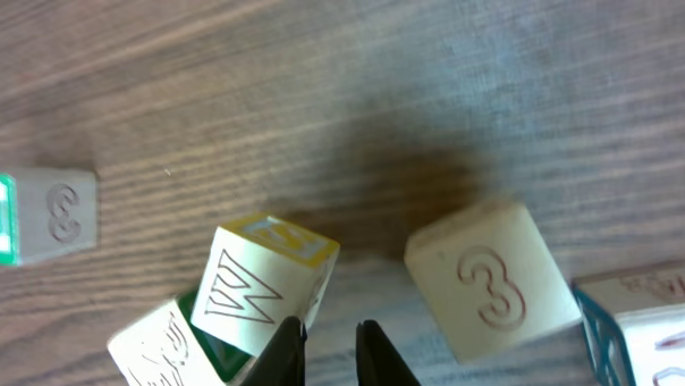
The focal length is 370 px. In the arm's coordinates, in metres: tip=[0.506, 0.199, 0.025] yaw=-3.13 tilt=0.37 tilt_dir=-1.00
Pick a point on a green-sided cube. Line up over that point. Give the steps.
Green-sided cube: at (161, 352)
Where the gripper would land: (358, 296)
Gap right in the picture ≈ -0.055 m
Gap up in the picture ≈ -0.012 m
Picture right, in the arm's axes = (cos(yaw), sin(yaw)) = (cos(-3.13), sin(-3.13)) = (-1.000, -0.012)
Picture up, in the arm's axes = (-sin(yaw), cos(yaw)) = (0.012, -1.000)
Move = gap right × picture right + gap up × picture up = -0.055 × (-1.000, -0.012) + (-0.012) × (0.012, -1.000) = (0.055, 0.013) m
New position = tip + move = (0.506, 0.199) + (0.055, 0.013) = (0.561, 0.212) m
Length of the move = √(0.055² + 0.013²) = 0.057 m
Lined up to begin with (within 0.02 m)? 0.057 ≥ 0.02, so no
